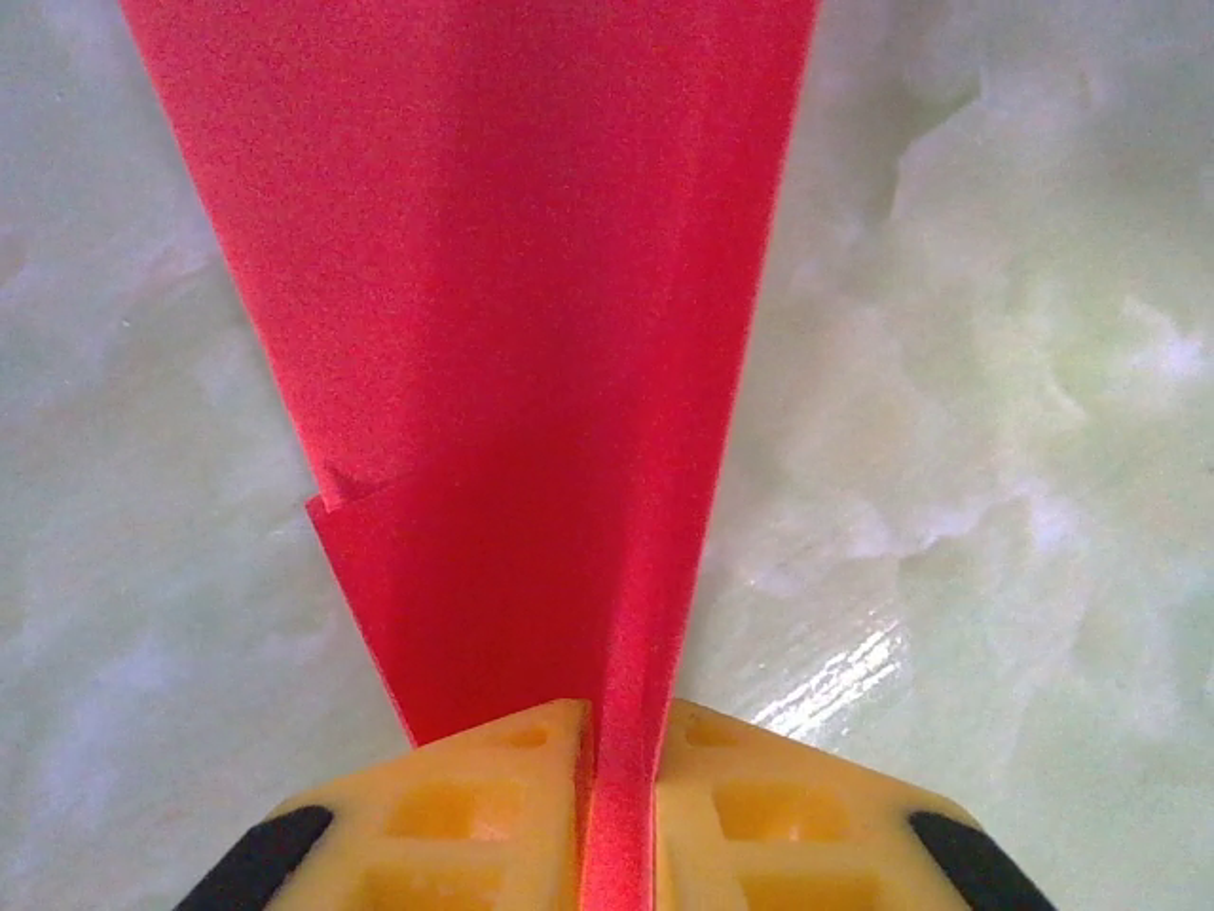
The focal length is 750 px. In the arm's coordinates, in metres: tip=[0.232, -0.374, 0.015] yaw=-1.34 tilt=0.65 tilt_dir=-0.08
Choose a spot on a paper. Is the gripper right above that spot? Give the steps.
Paper: at (513, 342)
Going straight down, the gripper lands at: (615, 688)
Offset right in the picture ≈ -0.014 m
Offset up in the picture ≈ 0.043 m
Picture right, in the arm's axes = (cos(yaw), sin(yaw)) = (cos(-1.34), sin(-1.34)) = (0.229, -0.973)
Picture up, in the arm's axes = (-sin(yaw), cos(yaw)) = (0.973, 0.229)
Move = offset right × picture right + offset up × picture up = -0.014 × (0.229, -0.973) + 0.043 × (0.973, 0.229) = (0.039, 0.023) m
Target = tip + move = (0.232, -0.374) + (0.039, 0.023) = (0.271, -0.351) m
Length of the move = √(0.039² + 0.023²) = 0.045 m
Lined up (within 0.02 m)? 0.045 ≥ 0.02, so no
